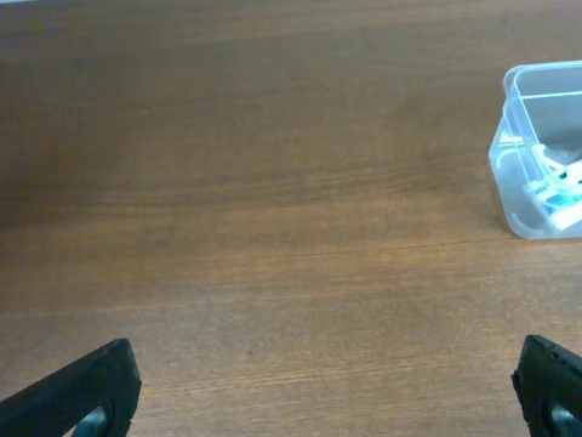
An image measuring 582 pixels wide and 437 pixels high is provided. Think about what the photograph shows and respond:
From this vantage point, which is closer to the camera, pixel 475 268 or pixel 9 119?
pixel 475 268

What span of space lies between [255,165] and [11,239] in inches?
10.17

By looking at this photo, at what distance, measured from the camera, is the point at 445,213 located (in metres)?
0.372

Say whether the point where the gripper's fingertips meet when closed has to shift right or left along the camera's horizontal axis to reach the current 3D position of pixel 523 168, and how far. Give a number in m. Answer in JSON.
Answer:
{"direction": "right", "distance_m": 0.183}

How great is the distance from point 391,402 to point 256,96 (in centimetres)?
36.7

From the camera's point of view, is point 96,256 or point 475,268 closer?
point 475,268

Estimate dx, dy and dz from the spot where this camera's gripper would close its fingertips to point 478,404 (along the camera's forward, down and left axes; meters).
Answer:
(0.193, 0.109, -0.135)

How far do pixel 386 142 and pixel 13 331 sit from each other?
0.400 m

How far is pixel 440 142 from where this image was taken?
1.359 ft

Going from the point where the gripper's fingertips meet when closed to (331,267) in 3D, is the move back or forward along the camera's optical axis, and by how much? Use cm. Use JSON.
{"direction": "forward", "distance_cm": 26.7}

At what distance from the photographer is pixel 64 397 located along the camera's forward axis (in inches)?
2.93

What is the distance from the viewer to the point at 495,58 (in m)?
0.466

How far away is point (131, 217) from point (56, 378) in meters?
0.366

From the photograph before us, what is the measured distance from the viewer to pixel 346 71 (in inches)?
19.27

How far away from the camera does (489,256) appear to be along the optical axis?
344 millimetres

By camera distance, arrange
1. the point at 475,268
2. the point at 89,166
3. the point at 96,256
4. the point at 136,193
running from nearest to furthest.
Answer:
the point at 475,268, the point at 96,256, the point at 136,193, the point at 89,166

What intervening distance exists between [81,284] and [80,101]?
0.259 metres

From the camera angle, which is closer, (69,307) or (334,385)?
(334,385)

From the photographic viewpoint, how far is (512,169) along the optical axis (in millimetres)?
342

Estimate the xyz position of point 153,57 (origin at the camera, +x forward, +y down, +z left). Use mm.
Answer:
(550, -217, 184)

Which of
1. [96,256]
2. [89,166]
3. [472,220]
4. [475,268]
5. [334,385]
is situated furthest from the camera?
[89,166]

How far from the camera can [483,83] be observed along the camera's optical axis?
0.449 metres

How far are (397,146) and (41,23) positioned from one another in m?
0.568

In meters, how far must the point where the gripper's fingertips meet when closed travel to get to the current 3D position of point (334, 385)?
0.240

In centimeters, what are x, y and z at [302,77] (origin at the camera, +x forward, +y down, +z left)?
(49.4, -17.7, -1.6)

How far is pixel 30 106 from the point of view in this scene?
532 mm

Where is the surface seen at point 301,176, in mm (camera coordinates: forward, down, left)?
(418, -44, -12)
